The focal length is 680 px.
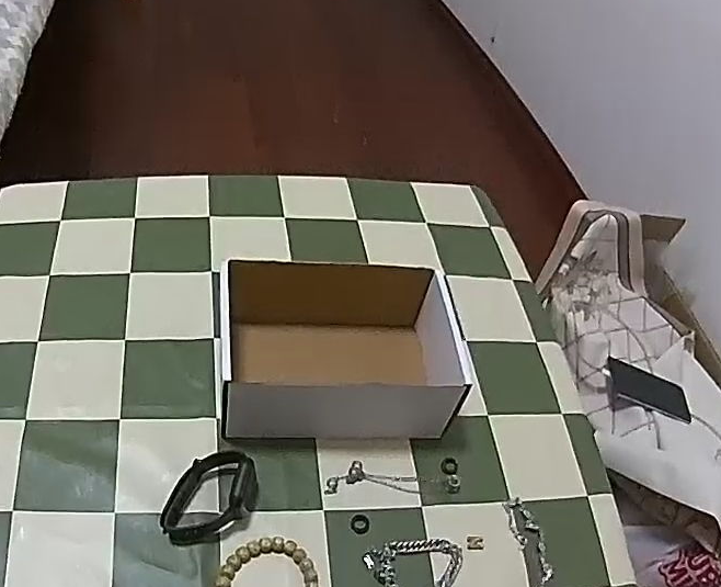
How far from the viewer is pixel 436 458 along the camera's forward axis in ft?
1.695

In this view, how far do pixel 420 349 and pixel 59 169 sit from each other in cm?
109.7

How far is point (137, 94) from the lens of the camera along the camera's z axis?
1.622 metres

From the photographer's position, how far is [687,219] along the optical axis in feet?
3.818

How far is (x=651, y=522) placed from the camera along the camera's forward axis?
87.9cm

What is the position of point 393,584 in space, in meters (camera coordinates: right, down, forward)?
(0.029, 0.197, 0.434)

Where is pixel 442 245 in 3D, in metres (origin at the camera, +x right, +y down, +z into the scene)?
(0.086, -0.051, 0.696)

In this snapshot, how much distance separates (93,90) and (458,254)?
130.7 cm

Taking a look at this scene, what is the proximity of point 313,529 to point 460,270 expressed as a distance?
31.8cm

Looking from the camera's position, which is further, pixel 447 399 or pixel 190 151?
pixel 190 151

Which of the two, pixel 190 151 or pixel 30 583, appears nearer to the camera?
pixel 30 583

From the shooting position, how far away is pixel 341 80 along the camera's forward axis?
183.0 centimetres

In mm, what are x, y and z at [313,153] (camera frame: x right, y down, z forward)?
(-98, -326, 1545)

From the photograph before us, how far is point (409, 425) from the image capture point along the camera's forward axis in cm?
50.7

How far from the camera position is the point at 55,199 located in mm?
643

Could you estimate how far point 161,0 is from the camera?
2088 millimetres

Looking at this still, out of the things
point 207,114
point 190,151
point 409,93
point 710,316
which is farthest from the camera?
point 409,93

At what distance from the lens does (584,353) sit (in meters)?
0.982

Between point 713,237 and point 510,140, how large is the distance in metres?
0.773

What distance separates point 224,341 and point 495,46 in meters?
1.714

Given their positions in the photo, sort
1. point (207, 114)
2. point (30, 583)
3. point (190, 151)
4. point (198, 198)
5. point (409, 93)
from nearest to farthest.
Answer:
point (30, 583) < point (198, 198) < point (190, 151) < point (207, 114) < point (409, 93)

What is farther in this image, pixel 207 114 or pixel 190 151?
pixel 207 114

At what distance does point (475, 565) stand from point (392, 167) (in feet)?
3.977
